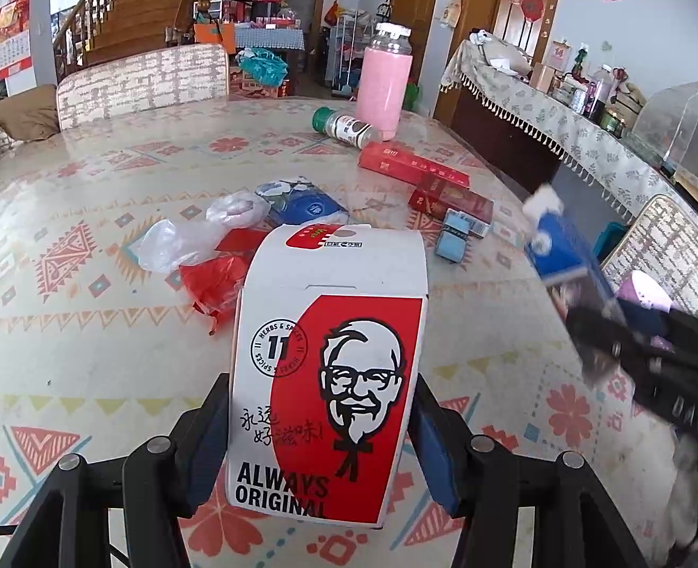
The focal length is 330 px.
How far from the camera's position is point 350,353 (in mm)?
95

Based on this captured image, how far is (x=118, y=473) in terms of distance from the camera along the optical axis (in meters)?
0.056

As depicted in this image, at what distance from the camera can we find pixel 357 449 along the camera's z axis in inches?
3.50

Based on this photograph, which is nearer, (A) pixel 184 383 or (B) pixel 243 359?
(B) pixel 243 359

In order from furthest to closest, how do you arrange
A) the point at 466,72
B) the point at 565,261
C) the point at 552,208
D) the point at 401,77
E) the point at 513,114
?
the point at 466,72 > the point at 513,114 > the point at 401,77 > the point at 552,208 > the point at 565,261

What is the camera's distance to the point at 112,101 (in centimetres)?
48.2

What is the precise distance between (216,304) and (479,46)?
5.951ft

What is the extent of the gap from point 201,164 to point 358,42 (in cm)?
382.5

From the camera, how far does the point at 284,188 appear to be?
0.279 m

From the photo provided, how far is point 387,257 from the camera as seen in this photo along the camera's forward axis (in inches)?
4.19

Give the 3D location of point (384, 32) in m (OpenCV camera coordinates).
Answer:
(0.057, -0.348, 0.352)

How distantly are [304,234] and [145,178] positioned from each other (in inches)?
12.69

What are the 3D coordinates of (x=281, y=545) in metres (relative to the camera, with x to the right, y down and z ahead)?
(-0.030, 0.129, 0.120)

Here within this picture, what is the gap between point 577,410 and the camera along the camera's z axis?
198mm

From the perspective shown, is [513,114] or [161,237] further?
[513,114]

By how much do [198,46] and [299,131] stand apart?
1.260ft

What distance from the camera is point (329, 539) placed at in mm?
127

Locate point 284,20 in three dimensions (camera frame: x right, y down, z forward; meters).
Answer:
(-0.498, -2.296, 2.105)

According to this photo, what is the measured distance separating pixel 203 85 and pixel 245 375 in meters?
0.720

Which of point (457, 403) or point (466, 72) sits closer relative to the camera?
point (457, 403)

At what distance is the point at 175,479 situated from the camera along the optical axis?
58 mm

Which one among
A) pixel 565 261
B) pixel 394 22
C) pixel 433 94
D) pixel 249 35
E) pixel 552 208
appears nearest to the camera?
pixel 565 261

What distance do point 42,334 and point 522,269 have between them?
438 millimetres
